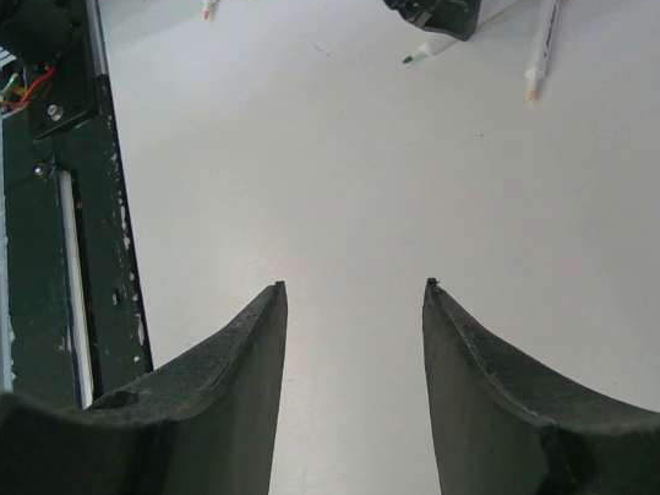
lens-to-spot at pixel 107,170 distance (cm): 45.9
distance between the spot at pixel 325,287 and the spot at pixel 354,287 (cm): 2.1
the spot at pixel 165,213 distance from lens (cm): 42.5
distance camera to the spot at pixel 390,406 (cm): 32.3
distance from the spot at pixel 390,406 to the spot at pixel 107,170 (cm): 31.0
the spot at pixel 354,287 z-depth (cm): 35.3
